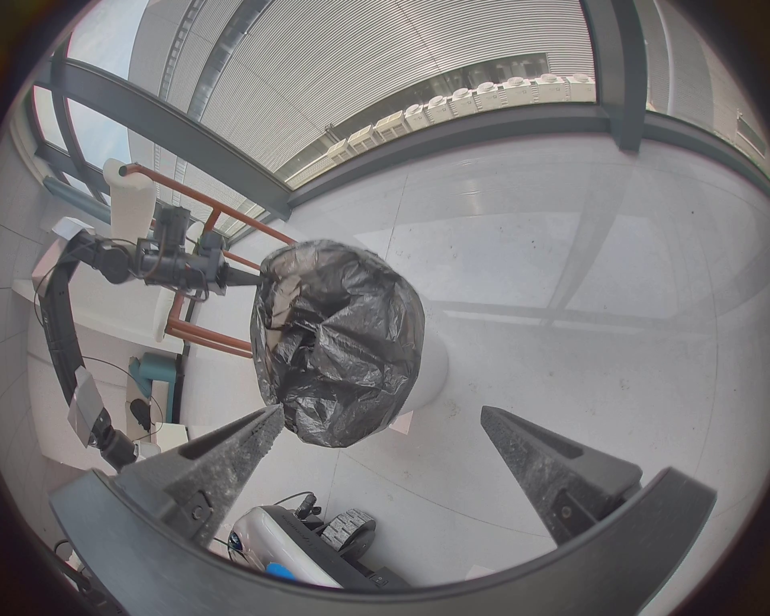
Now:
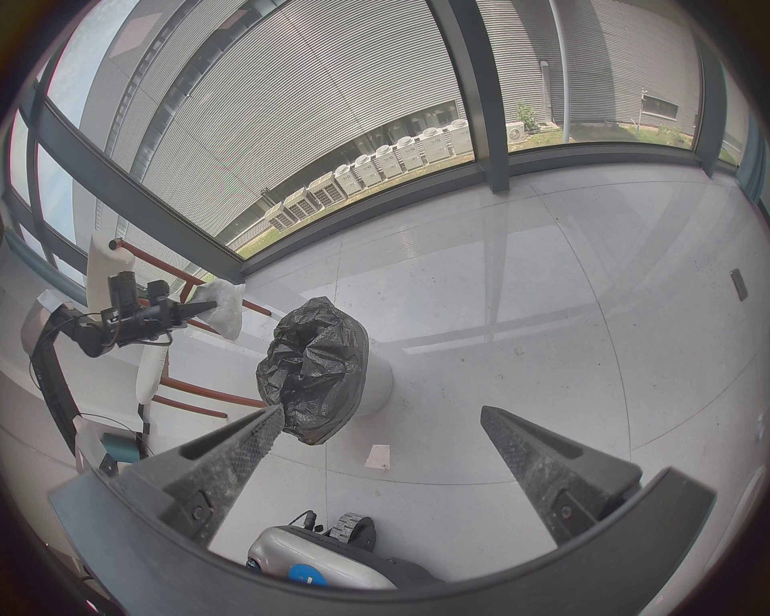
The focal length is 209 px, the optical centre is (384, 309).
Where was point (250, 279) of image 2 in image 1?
[296, 212]
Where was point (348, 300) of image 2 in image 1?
[407, 250]
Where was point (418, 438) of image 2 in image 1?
[458, 457]
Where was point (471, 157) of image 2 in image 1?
[590, 97]
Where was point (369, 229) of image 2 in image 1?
[446, 161]
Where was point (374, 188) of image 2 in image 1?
[458, 111]
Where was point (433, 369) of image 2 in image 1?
[506, 375]
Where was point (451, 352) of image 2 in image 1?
[537, 358]
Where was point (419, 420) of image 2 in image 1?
[466, 435]
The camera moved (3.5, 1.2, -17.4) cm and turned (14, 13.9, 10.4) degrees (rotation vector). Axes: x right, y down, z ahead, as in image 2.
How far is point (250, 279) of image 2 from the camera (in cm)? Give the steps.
Same point in image 1: (296, 212)
Lens distortion: too large to triangulate
Depth ≈ 115.0 cm
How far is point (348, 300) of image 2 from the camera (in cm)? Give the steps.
Same point in image 1: (407, 250)
Lens distortion: small
With the camera's turn undone = (407, 250) rotated by (-14, -13.9, -10.4) degrees = (350, 304)
Shift in y = 304 - 300 = 4 px, too small to triangulate
Depth ≈ 72.4 cm
